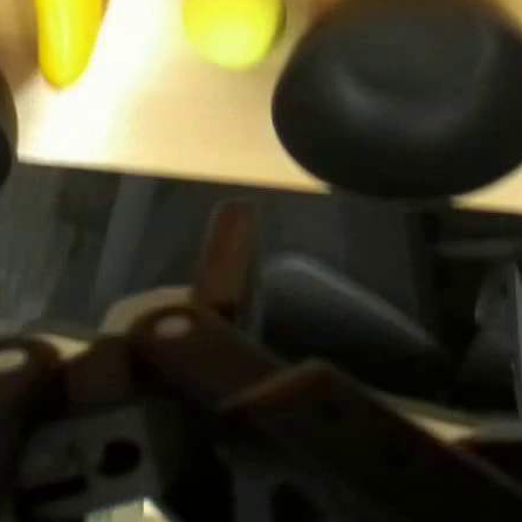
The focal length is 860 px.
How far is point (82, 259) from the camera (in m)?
1.862
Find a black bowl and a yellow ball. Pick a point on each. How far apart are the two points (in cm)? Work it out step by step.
Black bowl: at (418, 82), depth ≈ 55.2 cm
Yellow ball: at (235, 2), depth ≈ 50.8 cm
Gap in the image plane ≈ 11.8 cm
Depth gap = 55.2 - 50.8 = 4.4 cm
Distance = √(gap in the image plane² + depth gap²) = √(11.8² + 4.4²) = 12.6 cm
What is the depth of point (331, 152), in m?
0.583
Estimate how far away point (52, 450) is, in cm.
9.9
